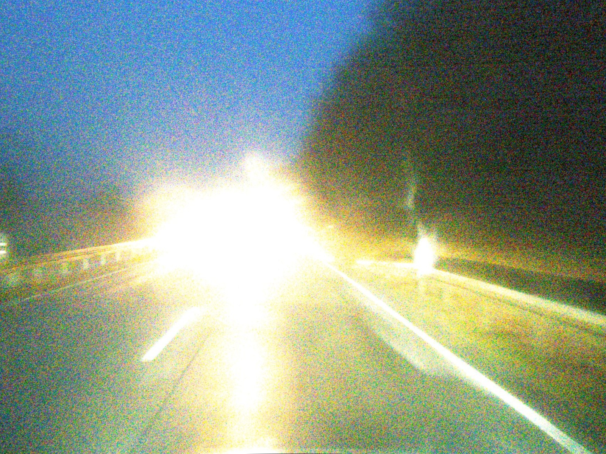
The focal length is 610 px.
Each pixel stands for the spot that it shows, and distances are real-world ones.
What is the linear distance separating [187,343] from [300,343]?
1.42 meters

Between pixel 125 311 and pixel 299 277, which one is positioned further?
pixel 299 277

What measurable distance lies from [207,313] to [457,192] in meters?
14.2

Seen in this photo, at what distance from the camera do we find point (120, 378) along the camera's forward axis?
19.6 feet

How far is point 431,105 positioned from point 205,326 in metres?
19.5

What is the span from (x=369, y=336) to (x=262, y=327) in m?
1.64

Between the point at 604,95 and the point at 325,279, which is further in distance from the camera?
the point at 325,279

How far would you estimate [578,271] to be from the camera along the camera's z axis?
9.32m

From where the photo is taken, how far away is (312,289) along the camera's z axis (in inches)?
543

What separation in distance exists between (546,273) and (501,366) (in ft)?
13.0

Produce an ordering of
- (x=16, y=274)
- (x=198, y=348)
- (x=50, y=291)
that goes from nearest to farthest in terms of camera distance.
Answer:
1. (x=198, y=348)
2. (x=50, y=291)
3. (x=16, y=274)

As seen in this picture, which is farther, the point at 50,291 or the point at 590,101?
the point at 590,101

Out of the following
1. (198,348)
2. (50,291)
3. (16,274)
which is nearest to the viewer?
(198,348)

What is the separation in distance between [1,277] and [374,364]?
929cm

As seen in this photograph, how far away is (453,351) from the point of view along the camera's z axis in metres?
7.49

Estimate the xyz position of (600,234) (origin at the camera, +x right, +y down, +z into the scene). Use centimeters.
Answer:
(468, 11, 970)

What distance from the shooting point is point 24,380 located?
19.2 ft

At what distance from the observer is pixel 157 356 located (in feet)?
23.0

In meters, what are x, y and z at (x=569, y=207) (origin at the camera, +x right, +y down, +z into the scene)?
(5.15, -0.36, 11.90)

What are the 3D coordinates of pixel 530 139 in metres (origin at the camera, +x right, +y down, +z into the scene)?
(6.82, -2.51, 18.39)

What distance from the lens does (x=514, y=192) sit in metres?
15.9

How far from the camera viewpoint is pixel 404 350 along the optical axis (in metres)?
7.59

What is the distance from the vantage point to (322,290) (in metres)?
13.8
